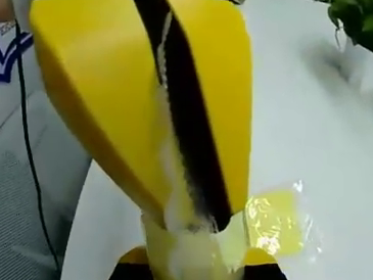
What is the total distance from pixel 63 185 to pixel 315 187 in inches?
17.28

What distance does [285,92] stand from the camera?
46.3cm

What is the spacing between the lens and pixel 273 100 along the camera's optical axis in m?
0.45

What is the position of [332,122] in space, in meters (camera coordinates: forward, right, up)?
(0.390, 0.315, 0.042)

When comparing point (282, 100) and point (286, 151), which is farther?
point (282, 100)

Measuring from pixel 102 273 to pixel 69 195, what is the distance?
0.16 metres

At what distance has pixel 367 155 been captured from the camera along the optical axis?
32.5 cm

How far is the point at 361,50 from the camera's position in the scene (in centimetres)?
38.5

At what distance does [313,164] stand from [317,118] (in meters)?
0.13

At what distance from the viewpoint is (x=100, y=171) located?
36.8 cm

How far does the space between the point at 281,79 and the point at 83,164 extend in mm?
501

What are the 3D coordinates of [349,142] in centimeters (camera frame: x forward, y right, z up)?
(35.1, 33.4, -0.2)

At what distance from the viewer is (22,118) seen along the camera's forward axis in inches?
11.09

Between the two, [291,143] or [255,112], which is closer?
[291,143]

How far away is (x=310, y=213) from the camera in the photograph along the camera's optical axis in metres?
0.28

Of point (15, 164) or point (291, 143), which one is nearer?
point (15, 164)

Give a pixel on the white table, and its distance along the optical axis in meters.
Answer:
(360, 163), 0.317 meters

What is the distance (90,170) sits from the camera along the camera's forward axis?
0.37 metres
